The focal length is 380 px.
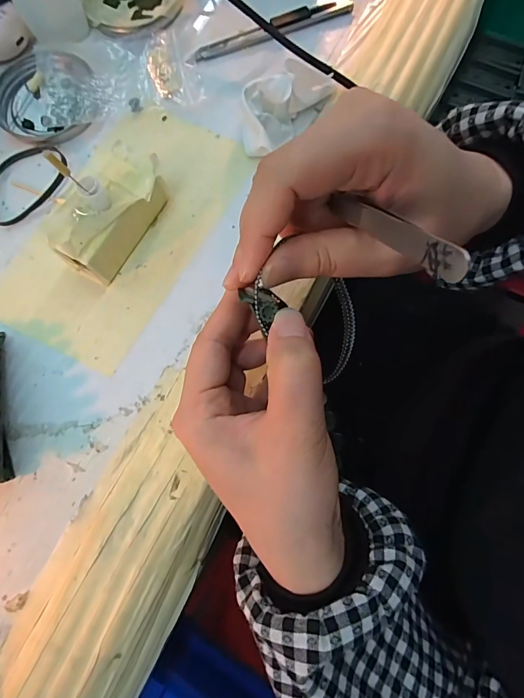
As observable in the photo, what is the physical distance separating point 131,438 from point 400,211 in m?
0.20

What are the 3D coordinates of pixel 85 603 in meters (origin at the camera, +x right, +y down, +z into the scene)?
(-0.099, 0.142, 0.209)

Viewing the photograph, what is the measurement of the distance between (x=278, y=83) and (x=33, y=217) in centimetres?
19.6

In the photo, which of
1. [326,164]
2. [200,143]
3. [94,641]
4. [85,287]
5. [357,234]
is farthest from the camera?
[200,143]

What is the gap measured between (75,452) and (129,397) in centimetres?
4.6

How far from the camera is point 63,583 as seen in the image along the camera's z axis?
0.21 m

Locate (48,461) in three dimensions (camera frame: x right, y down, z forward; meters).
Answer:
(-0.134, 0.070, 0.235)

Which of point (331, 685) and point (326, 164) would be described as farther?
point (331, 685)

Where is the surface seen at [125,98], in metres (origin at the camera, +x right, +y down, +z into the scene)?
(-0.102, -0.187, 0.284)

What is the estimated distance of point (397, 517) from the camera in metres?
0.19

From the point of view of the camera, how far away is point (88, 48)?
0.974 feet

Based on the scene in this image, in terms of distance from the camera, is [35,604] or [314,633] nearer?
[314,633]

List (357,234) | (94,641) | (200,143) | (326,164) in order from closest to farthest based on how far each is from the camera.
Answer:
(326,164) → (357,234) → (94,641) → (200,143)

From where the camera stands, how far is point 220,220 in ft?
0.88

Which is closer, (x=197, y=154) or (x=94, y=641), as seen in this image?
(x=94, y=641)

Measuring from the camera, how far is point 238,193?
27.2cm

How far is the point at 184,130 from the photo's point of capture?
0.29m

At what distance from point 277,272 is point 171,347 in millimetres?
119

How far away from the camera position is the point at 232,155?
0.28m

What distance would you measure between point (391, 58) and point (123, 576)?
0.40 meters

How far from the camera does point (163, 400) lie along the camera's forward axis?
0.24 metres

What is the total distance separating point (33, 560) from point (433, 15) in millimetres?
475

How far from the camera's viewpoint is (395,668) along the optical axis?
0.587 feet
